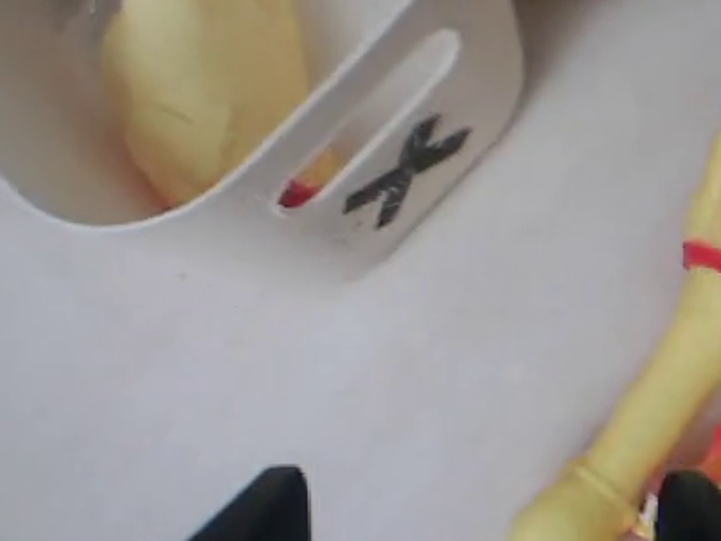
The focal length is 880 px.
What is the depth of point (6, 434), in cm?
41.6
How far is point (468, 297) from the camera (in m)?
0.376
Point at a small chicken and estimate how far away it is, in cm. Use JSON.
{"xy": [204, 63], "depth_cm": 33.6}
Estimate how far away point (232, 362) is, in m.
0.396
